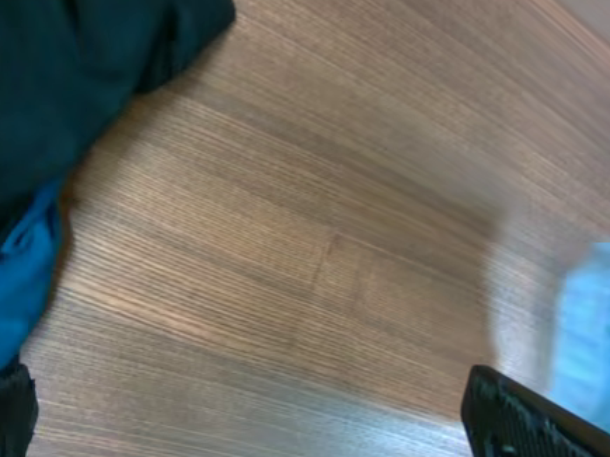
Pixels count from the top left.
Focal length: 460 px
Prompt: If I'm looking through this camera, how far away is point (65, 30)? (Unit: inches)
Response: 7.1

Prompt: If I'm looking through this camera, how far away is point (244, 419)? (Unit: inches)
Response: 11.3

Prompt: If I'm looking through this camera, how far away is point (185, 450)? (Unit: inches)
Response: 10.5

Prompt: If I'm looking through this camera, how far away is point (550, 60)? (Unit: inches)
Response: 16.8

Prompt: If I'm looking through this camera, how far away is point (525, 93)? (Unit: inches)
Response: 16.2

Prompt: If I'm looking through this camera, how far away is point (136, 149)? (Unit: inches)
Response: 10.2

